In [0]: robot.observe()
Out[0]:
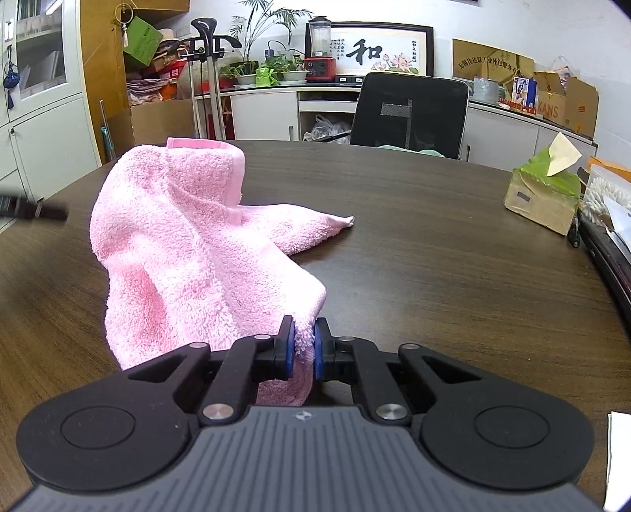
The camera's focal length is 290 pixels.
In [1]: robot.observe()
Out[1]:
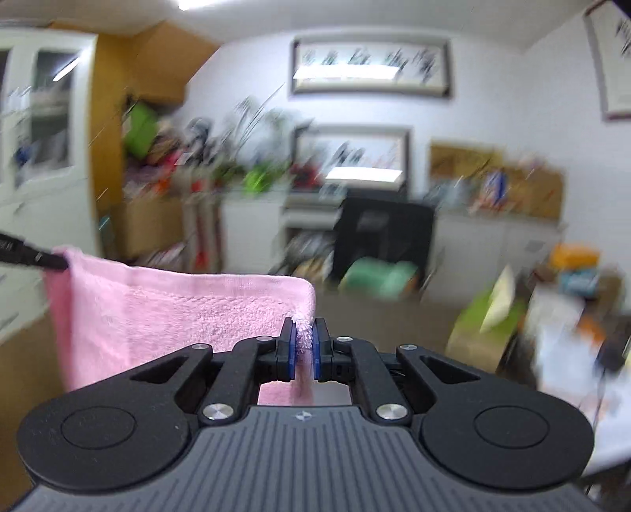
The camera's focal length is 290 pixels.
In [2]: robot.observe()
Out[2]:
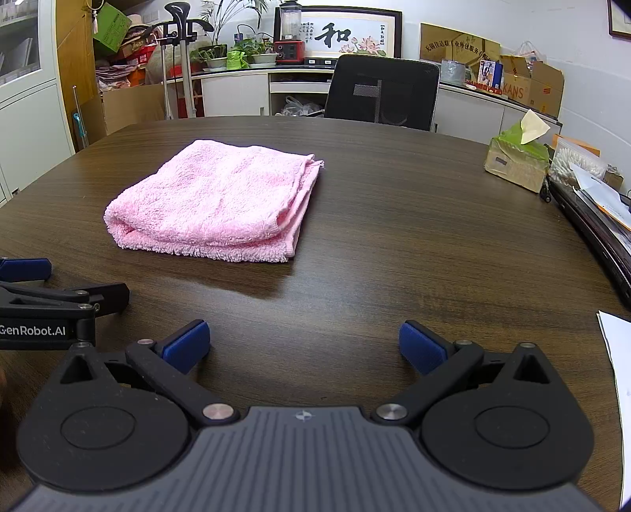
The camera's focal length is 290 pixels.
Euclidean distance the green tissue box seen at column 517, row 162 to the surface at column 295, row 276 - 37.2 centimeters.
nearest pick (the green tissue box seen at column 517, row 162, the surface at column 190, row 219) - The surface at column 190, row 219.
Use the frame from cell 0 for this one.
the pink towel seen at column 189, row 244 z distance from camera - 14.5 centimeters.
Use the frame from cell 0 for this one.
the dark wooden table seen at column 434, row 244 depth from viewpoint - 24.7 centimeters.
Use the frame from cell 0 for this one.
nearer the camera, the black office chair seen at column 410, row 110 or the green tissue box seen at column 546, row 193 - The green tissue box.
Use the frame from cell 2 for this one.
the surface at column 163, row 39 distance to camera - 105.3 centimeters.
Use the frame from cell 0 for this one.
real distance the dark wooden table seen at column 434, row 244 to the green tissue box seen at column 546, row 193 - 18.2 centimeters.
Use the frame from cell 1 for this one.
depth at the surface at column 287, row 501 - 3.5 centimeters.
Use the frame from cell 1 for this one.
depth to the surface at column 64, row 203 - 102.1 centimeters.
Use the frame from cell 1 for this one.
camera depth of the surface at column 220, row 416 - 5.4 centimeters.
